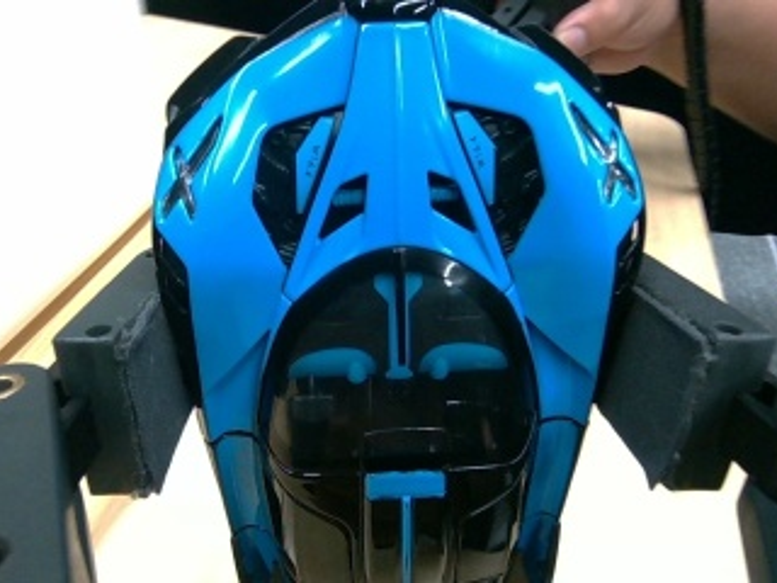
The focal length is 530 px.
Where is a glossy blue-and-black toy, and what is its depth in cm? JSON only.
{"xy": [399, 200], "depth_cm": 7.1}
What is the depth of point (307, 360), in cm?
7.7
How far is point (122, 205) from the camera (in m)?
0.289
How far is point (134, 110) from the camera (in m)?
0.370
